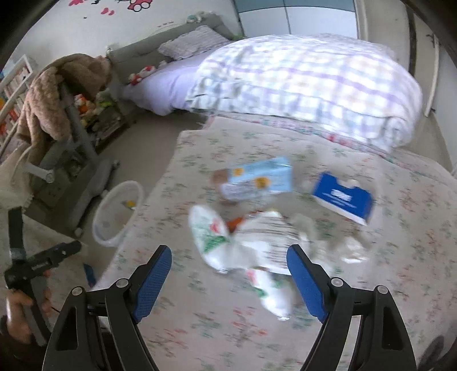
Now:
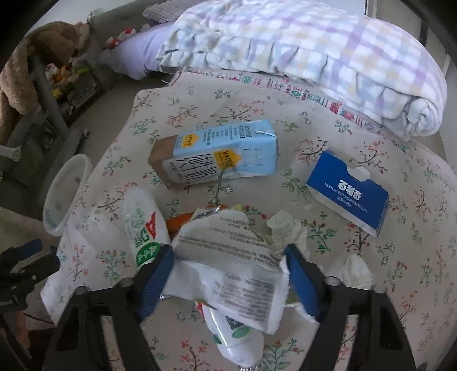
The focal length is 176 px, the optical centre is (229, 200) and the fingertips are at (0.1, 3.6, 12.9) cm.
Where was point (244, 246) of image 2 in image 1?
[281, 229]
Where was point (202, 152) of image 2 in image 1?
[247, 179]
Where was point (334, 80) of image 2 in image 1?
[328, 118]
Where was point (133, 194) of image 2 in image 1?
[197, 208]
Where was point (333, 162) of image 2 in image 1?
[329, 179]
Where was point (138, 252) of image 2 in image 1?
[205, 244]
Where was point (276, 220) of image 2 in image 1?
[294, 219]
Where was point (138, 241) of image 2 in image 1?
[204, 237]
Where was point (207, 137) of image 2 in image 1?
[249, 170]
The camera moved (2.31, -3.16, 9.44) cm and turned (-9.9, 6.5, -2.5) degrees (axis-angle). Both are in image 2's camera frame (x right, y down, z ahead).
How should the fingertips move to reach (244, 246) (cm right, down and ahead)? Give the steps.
Same point in image 1: (281, 229)
Lens distortion: small
Corrected for the turn = (281, 229) rotated by (9.9, -6.5, 2.5) degrees = (259, 200)
Disparity in y = 200 - 246 = -46 px
Pixels from centre = 200 - 200 = 0 px
Depth = (focal length · move down - pixels from centre · move ahead) / disparity = (176 · (-3.16) - 0 · 9.44) / (-46) = (-556.16 - 0) / (-46) = -556.16 / (-46) = 12.1 cm
Right of the camera = (x - centre x) · depth / focal length = (244 - 229) · 12.1 / 176 = 1.0 cm
Down from the camera = (y - centre y) · depth / focal length = (246 - 200) · 12.1 / 176 = 3.2 cm
From the fingertips = (right, down, depth) - fingertips = (1.0, 3.2, 12.1) - (0.1, 3.6, 12.9) = (0.9, -0.4, -0.8) cm
Between the fingers? yes
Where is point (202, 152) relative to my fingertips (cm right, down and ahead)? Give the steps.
Same point in image 1: (247, 179)
Lens distortion: small
Corrected for the turn = (247, 179) rotated by (9.9, -6.5, 2.5) degrees = (229, 148)
Disparity in x = 229 - 202 = 27 px
Pixels from centre = 229 - 229 = 0 px
Depth = (focal length · move right - pixels from centre · move ahead) / disparity = (176 · 2.31 - 0 · 9.44) / 27 = (406.56 - 0) / 27 = 406.56 / 27 = 15.1 cm
Right of the camera ≈ -2.4 cm
Down from the camera ≈ -4.3 cm
From the fingertips = (right, down, depth) - fingertips = (-2.4, -4.3, 15.1) - (0.1, 3.6, 12.9) = (-2.5, -7.9, 2.2) cm
Between the fingers? no
